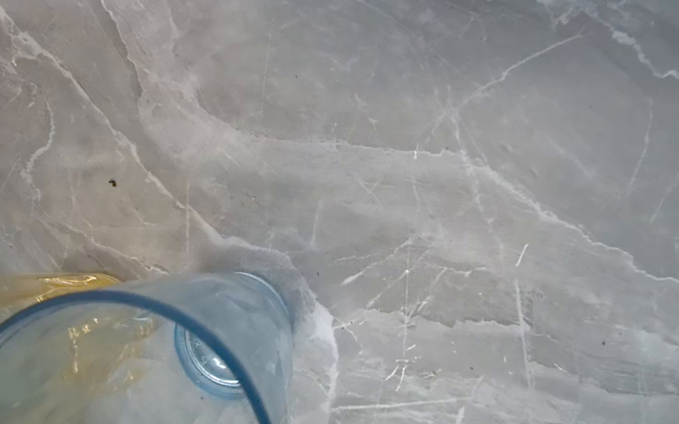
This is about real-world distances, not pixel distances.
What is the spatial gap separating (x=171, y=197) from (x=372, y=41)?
13.0 centimetres

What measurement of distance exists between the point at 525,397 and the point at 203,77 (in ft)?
0.744

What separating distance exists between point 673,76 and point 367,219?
0.162 metres

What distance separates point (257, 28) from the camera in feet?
0.807

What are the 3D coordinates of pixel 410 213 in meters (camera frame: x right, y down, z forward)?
(0.036, 0.001, 0.242)

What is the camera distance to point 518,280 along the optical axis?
0.240m

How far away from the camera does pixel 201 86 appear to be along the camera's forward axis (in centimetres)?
24.7

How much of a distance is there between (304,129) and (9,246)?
0.174m

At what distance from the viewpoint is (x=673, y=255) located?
237 mm

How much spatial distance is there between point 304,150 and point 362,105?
37 millimetres

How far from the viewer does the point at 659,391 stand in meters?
0.236

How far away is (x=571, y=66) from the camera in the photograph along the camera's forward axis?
0.239 meters

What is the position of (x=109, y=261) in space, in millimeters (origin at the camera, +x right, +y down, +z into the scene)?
(-125, 25, 249)

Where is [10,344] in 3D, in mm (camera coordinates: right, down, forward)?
(-79, 30, 108)

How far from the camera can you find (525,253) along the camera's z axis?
239 millimetres

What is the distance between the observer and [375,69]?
0.243m

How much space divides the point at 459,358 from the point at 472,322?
19 millimetres

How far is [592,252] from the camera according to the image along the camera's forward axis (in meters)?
0.238
